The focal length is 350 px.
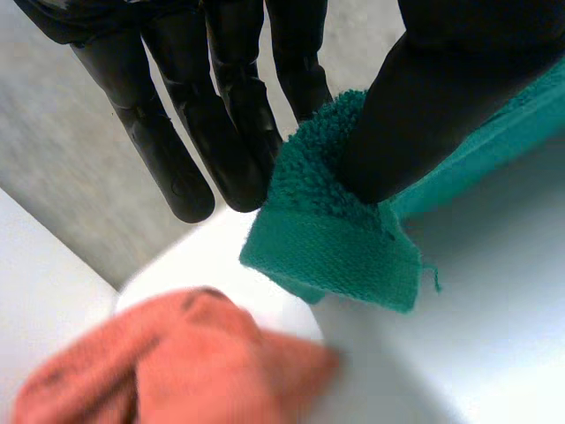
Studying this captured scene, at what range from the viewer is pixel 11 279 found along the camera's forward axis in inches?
19.05

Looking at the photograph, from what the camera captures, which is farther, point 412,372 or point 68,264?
point 68,264

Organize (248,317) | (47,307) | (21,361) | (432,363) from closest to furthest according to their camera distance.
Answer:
1. (432,363)
2. (248,317)
3. (21,361)
4. (47,307)

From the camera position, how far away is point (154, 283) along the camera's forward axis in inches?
24.36

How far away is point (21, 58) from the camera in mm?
558

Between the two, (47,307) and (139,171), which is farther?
(139,171)

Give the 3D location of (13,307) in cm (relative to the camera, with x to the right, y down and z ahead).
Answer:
(-35.5, 12.2, 45.2)

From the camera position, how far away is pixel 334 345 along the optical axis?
290 millimetres

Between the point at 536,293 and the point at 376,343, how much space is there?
4.69 inches

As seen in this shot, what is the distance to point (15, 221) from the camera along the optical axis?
573mm

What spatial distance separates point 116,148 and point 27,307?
305 mm

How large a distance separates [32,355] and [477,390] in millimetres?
480

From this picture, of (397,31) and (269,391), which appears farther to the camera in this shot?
(397,31)

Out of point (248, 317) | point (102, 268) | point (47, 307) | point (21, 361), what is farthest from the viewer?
point (102, 268)

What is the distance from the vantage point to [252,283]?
17.01 inches

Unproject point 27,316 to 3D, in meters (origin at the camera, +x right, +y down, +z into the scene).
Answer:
(-0.342, 0.136, 0.459)

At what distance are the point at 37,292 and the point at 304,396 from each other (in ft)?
1.486

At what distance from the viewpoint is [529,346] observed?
0.727 feet

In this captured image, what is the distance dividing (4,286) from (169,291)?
0.708 feet

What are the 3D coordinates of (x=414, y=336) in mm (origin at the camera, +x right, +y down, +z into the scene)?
(99, 92, 260)

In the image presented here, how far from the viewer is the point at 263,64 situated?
67.3 cm

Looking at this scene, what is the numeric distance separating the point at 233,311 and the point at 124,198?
0.445 metres

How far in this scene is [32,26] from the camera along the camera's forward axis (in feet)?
1.808
